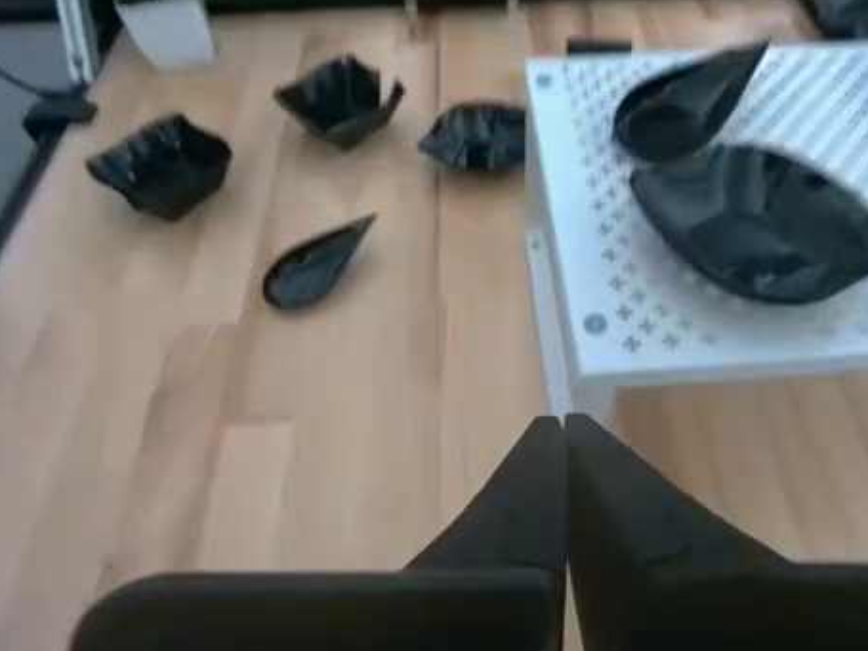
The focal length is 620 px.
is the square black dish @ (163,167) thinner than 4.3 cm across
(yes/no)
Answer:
No.
